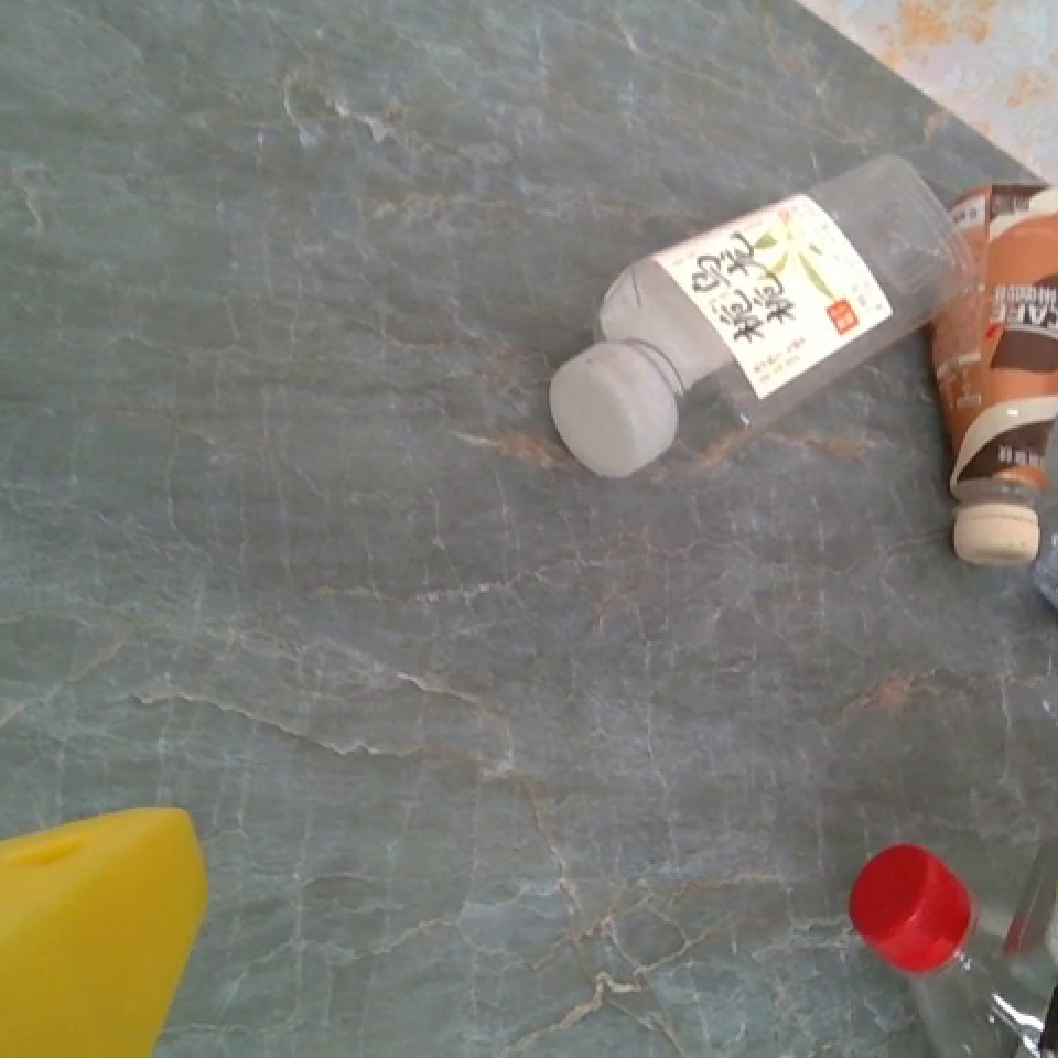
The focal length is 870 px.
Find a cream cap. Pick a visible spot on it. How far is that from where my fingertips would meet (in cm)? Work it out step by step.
Where the fingertips would meet: pixel (630, 851), depth: about 9.4 cm
Cream cap: pixel (997, 534), depth: about 34.4 cm
Forward = object depth - fingertip depth = 34.4 - 9.4 = 25.0 cm
Right of the fingertips: about 14.9 cm
Down from the fingertips: about -3.3 cm
Distance = sqrt(forward^2 + right^2 + down^2) = sqrt(25.0^2 + 14.9^2 + (-3.3)^2) = 29.3 cm
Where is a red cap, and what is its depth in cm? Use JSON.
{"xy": [911, 909], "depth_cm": 24.6}
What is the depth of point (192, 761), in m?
0.213
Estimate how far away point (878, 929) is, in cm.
25.0
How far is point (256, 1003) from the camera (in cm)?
20.4
